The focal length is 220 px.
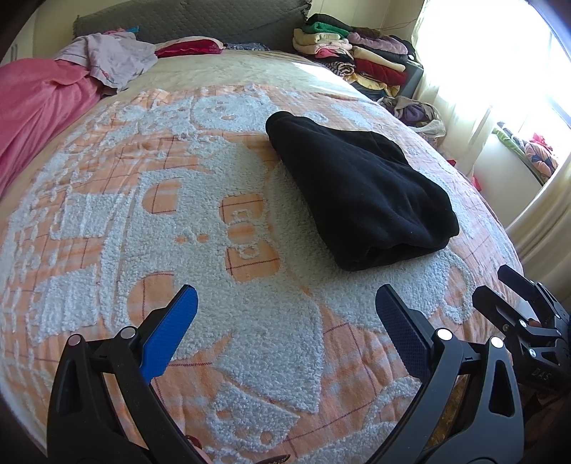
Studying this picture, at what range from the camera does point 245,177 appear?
10.29 inches

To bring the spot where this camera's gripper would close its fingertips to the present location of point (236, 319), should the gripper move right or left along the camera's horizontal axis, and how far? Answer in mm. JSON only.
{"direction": "left", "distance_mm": 36}

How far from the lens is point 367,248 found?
0.161 m

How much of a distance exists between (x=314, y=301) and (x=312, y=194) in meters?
0.096

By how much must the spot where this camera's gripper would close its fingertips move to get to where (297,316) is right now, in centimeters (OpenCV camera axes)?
(1.0, 3.4, 3.1)

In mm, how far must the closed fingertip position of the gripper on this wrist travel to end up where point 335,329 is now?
68

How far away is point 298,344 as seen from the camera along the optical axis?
148 mm

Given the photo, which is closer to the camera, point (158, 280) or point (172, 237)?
point (158, 280)

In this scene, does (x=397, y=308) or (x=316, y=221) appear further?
(x=316, y=221)

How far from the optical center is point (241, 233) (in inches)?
8.15

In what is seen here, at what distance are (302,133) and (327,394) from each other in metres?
0.265

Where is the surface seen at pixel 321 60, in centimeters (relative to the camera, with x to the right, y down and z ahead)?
(26.3, -122.9, 126.5)

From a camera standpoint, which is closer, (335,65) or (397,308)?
(397,308)

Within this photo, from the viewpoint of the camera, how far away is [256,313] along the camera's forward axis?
0.517 ft

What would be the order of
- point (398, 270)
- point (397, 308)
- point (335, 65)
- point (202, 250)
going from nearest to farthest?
point (397, 308)
point (202, 250)
point (398, 270)
point (335, 65)

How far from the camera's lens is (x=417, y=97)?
4.533ft

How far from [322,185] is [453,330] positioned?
0.232m

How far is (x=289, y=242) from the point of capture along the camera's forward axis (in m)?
0.210

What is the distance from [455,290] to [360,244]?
186mm

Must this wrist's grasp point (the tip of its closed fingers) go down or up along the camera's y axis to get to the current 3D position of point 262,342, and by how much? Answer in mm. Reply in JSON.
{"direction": "down", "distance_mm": 49}

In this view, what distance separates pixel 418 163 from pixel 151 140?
0.530m

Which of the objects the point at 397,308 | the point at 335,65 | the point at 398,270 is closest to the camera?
the point at 397,308

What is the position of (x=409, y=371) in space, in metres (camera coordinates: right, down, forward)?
(0.050, 0.058, 0.064)

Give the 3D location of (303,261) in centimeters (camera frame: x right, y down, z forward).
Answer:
(1.7, 3.0, 19.8)

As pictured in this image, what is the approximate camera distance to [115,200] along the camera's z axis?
0.199 m

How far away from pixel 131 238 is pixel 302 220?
0.179 metres

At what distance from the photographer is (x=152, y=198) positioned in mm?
212
